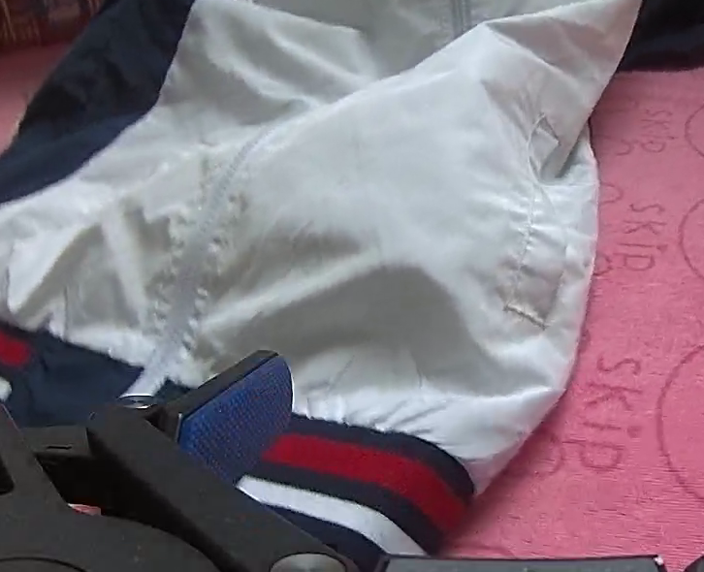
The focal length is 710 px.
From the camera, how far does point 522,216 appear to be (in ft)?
0.862

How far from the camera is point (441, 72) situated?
0.307 m

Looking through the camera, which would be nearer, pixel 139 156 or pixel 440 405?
pixel 440 405

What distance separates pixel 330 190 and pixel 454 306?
0.069 meters

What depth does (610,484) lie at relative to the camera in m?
0.218

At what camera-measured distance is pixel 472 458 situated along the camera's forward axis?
221mm

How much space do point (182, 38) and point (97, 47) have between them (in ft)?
0.208

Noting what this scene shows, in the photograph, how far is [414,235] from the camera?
25.4 cm

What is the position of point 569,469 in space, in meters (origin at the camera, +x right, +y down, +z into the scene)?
(0.069, 0.062, 0.227)

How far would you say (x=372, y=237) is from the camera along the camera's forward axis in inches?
10.14

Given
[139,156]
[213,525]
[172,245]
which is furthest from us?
[139,156]

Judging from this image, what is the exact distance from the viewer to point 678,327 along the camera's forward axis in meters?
0.261

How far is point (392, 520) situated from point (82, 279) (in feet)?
0.653

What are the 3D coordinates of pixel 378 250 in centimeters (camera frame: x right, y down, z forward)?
(0.9, -1.2, 25.3)

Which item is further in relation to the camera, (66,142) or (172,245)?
(66,142)

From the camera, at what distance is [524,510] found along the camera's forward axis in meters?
0.221

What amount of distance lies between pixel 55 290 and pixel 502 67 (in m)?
0.234

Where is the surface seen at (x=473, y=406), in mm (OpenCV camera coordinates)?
(38, 39, 231)

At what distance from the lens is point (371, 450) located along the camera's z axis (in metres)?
0.218

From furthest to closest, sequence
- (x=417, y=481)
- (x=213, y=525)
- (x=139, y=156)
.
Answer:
1. (x=139, y=156)
2. (x=417, y=481)
3. (x=213, y=525)

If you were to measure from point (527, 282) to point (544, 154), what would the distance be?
0.092 m

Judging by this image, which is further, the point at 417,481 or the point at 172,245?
the point at 172,245

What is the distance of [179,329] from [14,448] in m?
0.215
